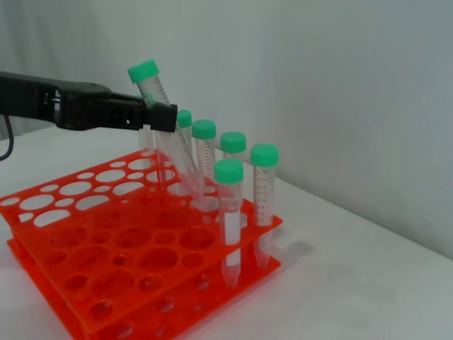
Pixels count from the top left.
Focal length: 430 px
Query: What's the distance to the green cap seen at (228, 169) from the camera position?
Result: Depth: 29.1 cm.
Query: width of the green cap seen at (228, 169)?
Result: I'd put it at 2.0 cm.
